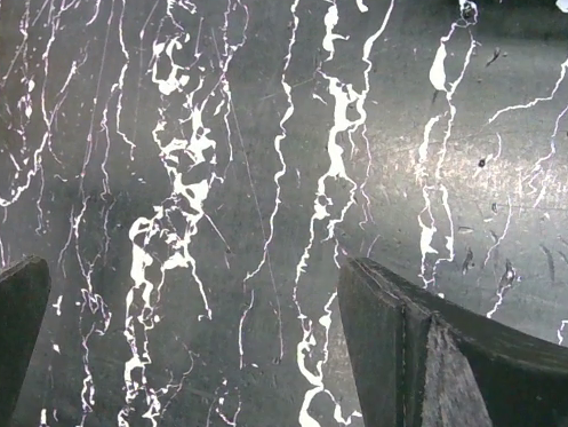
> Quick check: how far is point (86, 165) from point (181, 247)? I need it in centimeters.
Around 11 centimeters.
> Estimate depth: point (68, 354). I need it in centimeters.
Point (68, 354) sits about 38 centimeters away.
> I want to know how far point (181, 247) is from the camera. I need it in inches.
Close to 14 inches.
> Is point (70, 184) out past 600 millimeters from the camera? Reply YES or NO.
NO
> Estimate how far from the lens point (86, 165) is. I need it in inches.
Somewhere near 15 inches.
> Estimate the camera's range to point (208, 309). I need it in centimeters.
Roughly 34 centimeters from the viewpoint.
